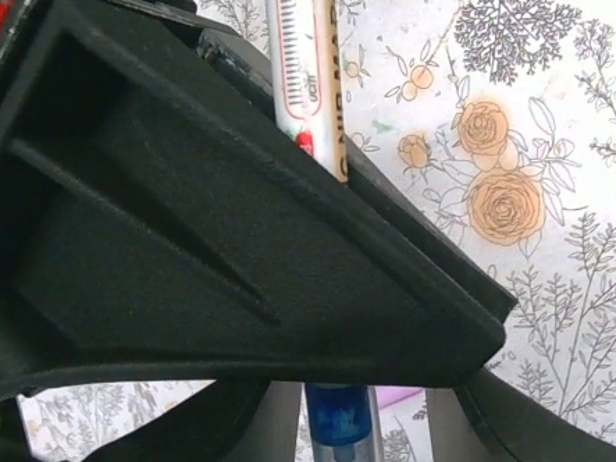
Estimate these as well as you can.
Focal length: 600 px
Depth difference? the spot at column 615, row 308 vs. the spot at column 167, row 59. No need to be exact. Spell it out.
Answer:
Eighteen centimetres
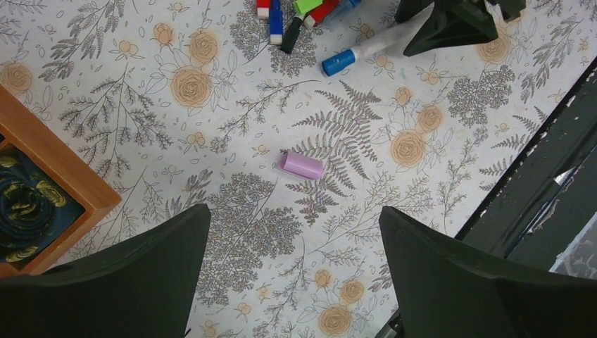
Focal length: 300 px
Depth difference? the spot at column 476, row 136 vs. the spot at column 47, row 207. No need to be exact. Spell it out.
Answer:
Eight centimetres
